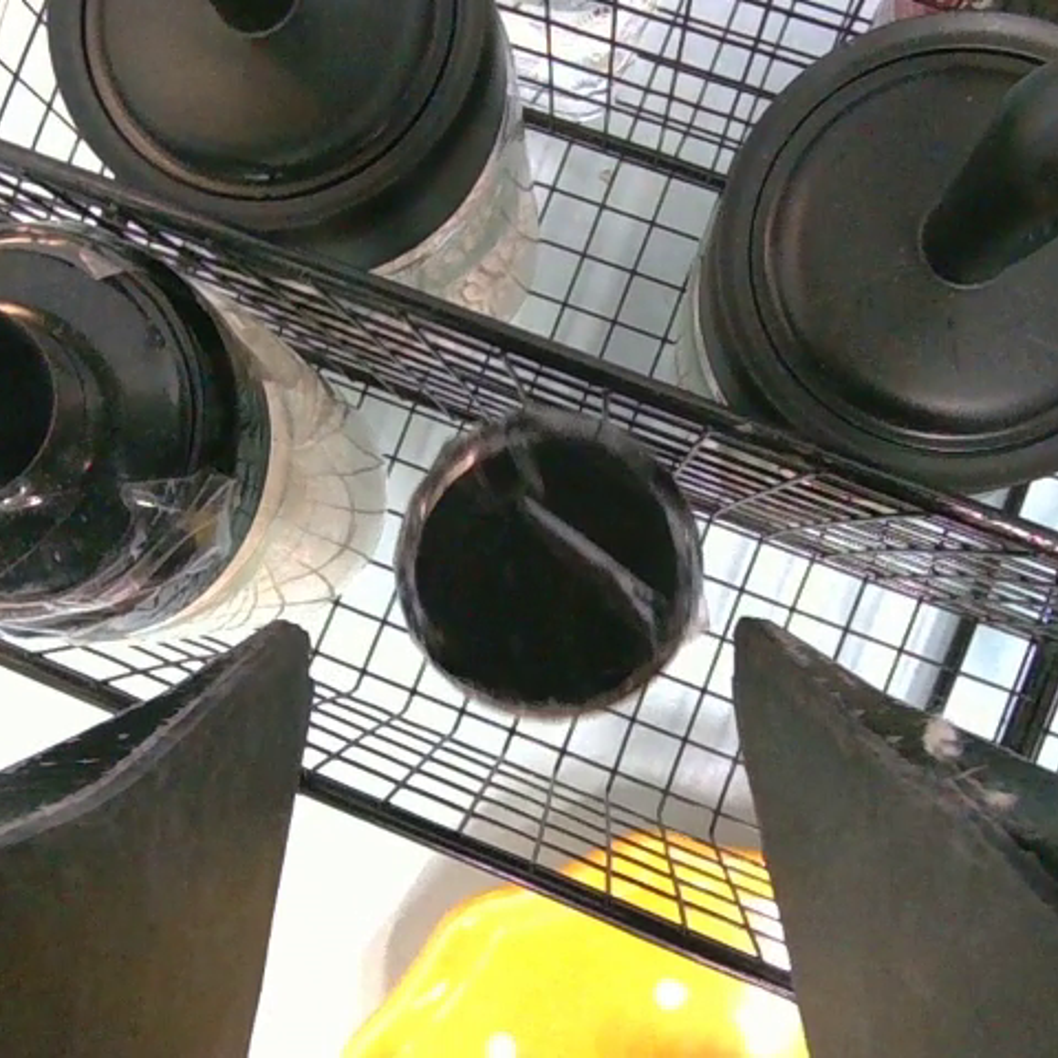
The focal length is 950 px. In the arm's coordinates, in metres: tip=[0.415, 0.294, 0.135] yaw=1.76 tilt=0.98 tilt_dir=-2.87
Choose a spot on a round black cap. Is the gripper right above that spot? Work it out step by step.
Round black cap: at (959, 340)
Going straight down, the gripper lands at: (520, 642)
Error right in the picture ≈ 0.058 m
Error up in the picture ≈ 0.038 m
Picture right, in the arm's axes = (cos(yaw), sin(yaw)) = (cos(1.76), sin(1.76)) = (-0.188, 0.982)
Picture up, in the arm's axes = (-sin(yaw), cos(yaw)) = (-0.982, -0.188)
Move = error right · picture right + error up · picture up = 0.058 · (-0.188, 0.982) + 0.038 · (-0.982, -0.188) = (-0.048, 0.050) m
Goal = tip + move = (0.415, 0.294) + (-0.048, 0.050) = (0.367, 0.344) m
Distance to move = √((-0.048)² + 0.050²) = 0.069 m
Lined up (within 0.02 m)? 0.069 ≥ 0.02, so no
